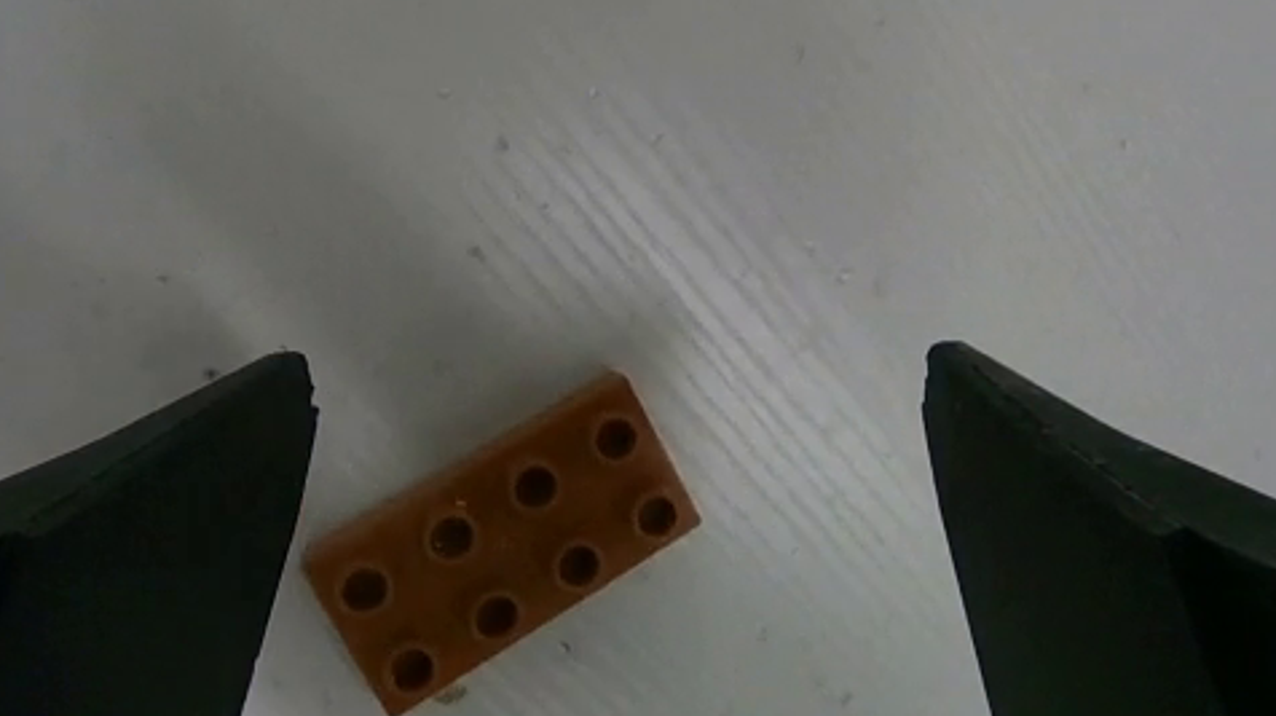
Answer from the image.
[request] How wide is the orange lego located at column 526, row 526 where the fingers would close on it?
Options: 1.9 cm | 8.9 cm | 5.4 cm | 3.2 cm
[reply] 3.2 cm
[request] The orange lego located at column 526, row 526 length?
Options: 9.0 cm | 6.2 cm
[reply] 6.2 cm
